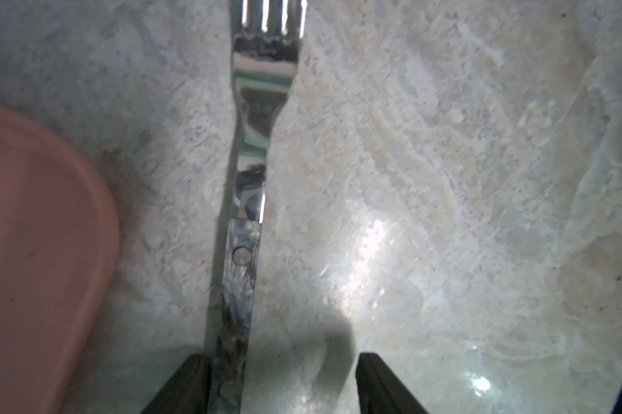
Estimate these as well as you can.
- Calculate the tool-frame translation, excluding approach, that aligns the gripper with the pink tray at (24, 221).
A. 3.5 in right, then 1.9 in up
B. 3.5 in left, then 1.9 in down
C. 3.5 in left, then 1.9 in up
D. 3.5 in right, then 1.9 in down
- C. 3.5 in left, then 1.9 in up
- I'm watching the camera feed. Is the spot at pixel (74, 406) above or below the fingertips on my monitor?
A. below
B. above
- A. below
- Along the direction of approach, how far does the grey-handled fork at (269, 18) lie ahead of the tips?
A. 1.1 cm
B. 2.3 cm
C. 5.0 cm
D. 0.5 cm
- C. 5.0 cm
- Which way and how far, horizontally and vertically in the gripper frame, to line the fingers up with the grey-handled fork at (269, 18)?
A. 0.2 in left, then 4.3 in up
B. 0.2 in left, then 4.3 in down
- A. 0.2 in left, then 4.3 in up
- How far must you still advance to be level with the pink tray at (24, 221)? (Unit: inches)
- 0.6 in
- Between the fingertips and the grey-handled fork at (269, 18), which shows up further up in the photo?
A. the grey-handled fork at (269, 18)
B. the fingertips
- A. the grey-handled fork at (269, 18)
